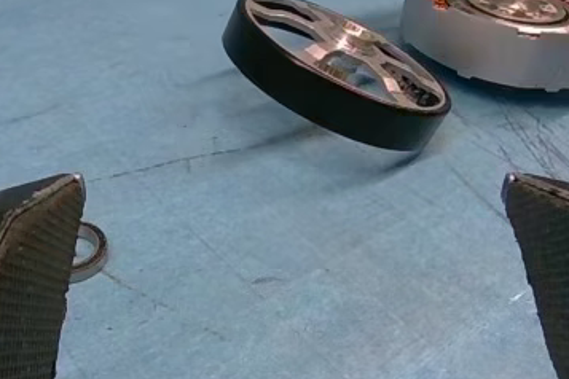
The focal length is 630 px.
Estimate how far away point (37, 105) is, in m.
0.222
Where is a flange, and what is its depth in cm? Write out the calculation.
Position in the image: (321, 62)
Opposite edges: (230, 19), (438, 123)
Apparent span = √((438 − 230)² + (123 − 19)²) = 233 px
Actual span ≈ 7.7 cm
Distance = focal length × actual span / apparent span = 630 × 7.7 / 233 = 20.8 cm
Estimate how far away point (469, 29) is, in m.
0.257
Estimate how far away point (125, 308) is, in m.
0.150
